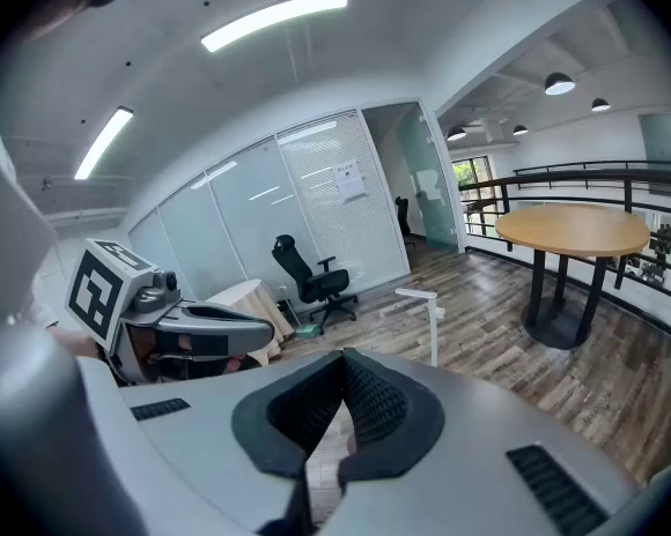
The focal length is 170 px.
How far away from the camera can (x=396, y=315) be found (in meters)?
1.645

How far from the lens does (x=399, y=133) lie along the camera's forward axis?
250.7 cm

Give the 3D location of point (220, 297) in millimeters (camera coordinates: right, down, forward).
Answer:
(-1306, 341, 1792)

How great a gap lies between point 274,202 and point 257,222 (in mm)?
342

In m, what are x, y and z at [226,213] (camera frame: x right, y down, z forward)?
(-1.467, -0.722, 2.079)

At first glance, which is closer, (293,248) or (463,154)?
(293,248)

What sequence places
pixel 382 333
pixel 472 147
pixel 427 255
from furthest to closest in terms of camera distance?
pixel 472 147 > pixel 427 255 > pixel 382 333

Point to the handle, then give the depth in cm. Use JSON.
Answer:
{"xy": [432, 315], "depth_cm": 46.7}

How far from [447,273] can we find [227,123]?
3582mm

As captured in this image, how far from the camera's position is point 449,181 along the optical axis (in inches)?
78.73

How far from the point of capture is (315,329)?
1.869 meters

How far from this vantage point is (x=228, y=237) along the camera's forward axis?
85.07 inches

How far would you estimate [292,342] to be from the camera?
1.854 meters

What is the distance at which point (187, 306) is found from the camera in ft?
0.502

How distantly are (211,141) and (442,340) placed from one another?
138.77 inches

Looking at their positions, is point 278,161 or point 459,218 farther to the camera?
point 459,218

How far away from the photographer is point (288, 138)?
73.13 inches

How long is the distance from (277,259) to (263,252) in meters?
0.672
